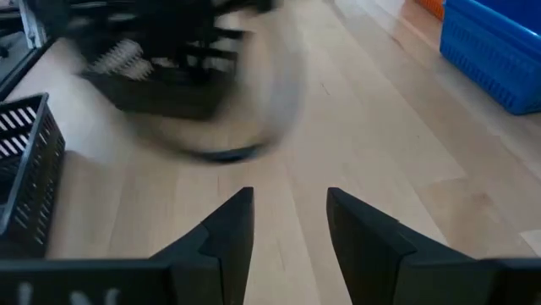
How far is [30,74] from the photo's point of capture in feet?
1.246

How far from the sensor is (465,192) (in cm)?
20.2

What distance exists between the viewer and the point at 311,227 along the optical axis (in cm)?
19.5

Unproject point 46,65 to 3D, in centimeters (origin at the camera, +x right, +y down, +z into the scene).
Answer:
(-32.3, -12.7, 39.4)

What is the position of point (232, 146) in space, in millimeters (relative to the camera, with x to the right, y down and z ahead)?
(-35, -6, 256)

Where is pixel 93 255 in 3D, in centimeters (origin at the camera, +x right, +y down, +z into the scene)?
(-12.4, 7.1, 19.1)

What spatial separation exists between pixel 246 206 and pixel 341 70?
285mm

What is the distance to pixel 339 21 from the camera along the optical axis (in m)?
0.420

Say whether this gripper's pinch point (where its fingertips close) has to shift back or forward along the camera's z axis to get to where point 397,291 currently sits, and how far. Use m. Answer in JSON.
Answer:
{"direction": "back", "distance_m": 0.050}

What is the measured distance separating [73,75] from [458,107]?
467 mm

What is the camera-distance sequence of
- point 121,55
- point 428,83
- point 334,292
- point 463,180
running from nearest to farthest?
point 334,292, point 463,180, point 121,55, point 428,83

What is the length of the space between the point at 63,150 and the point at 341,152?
265 mm

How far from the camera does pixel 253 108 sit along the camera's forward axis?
0.964ft

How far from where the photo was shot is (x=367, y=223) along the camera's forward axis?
73 millimetres

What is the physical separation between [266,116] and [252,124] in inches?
0.72

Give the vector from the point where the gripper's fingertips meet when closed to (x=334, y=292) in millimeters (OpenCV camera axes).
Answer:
(28, 65, 55)

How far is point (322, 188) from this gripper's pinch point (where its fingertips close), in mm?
112

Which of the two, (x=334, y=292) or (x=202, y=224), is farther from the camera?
(x=334, y=292)

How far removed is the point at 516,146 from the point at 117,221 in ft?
1.077

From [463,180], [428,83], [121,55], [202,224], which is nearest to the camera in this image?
[202,224]

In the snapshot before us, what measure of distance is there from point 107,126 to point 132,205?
0.390ft

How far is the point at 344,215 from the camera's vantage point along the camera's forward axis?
87 millimetres

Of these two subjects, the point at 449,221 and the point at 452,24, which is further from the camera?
the point at 452,24

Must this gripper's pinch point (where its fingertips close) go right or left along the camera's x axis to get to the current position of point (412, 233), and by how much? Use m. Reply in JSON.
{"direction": "right", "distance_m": 0.025}

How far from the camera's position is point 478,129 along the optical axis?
0.803 ft

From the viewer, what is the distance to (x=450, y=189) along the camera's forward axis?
0.205m

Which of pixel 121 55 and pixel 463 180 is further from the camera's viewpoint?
pixel 121 55
